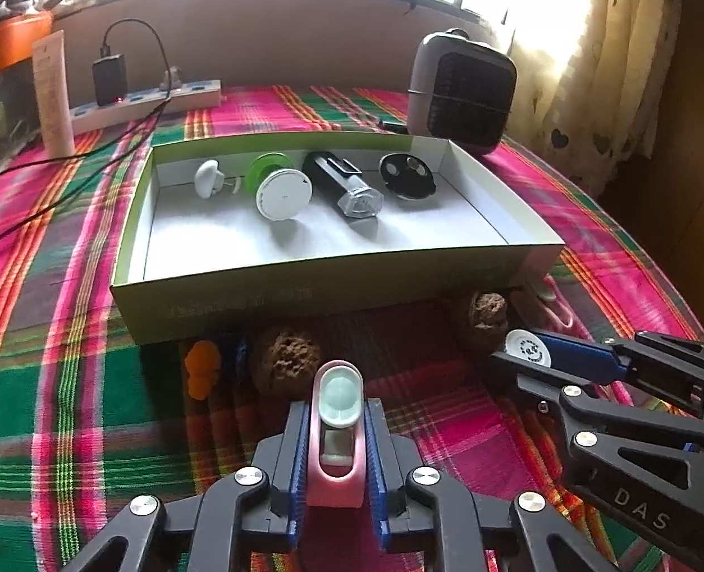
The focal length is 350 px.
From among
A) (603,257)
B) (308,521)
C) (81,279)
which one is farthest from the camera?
(603,257)

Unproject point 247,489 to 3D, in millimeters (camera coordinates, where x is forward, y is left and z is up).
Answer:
(67, 24, -47)

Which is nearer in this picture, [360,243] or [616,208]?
[360,243]

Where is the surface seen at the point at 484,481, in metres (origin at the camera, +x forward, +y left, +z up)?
(0.114, -0.054, -0.076)

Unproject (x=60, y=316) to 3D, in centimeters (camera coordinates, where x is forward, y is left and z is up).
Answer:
(13.2, 15.0, -1.1)

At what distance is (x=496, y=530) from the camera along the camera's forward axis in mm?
59

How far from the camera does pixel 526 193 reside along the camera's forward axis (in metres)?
0.324

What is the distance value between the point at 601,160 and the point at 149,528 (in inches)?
41.05

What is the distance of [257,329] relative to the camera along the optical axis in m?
0.147

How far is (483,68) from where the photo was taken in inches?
11.46

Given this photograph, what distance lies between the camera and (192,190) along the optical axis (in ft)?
0.722

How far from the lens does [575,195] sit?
37.8 centimetres

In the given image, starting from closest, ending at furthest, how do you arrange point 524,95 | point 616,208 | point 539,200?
point 539,200
point 524,95
point 616,208

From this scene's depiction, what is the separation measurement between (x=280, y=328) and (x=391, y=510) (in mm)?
78

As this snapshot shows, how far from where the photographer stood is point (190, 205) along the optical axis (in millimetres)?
207

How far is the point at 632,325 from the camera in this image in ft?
0.677

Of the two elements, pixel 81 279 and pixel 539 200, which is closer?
pixel 81 279

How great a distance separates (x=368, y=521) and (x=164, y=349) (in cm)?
10.8

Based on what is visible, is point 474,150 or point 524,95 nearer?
point 474,150

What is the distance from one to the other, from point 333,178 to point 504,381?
158mm

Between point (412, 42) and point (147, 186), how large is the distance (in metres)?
0.628

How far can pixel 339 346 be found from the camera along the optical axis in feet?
0.493

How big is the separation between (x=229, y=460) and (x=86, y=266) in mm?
144
